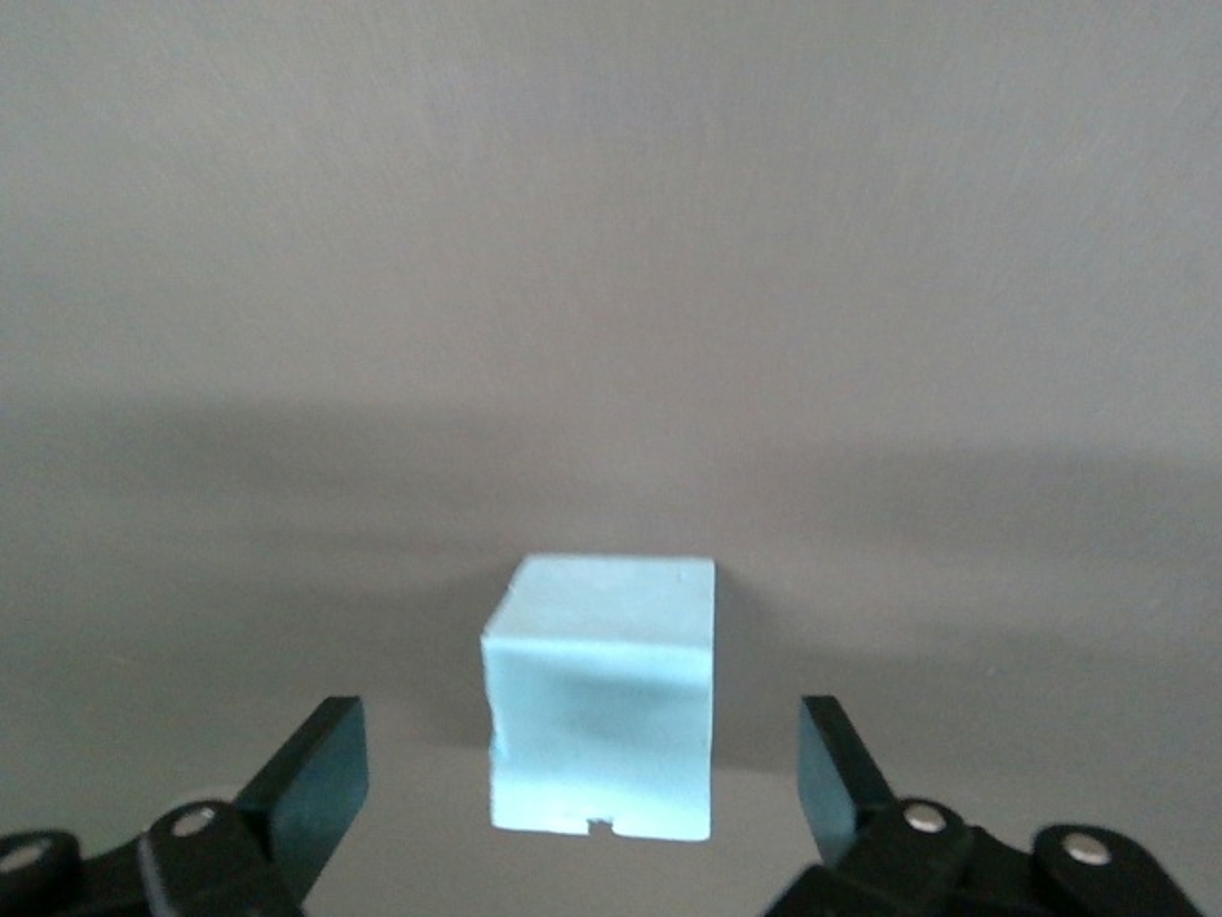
- the blue block aperture needed: 5.4 cm.
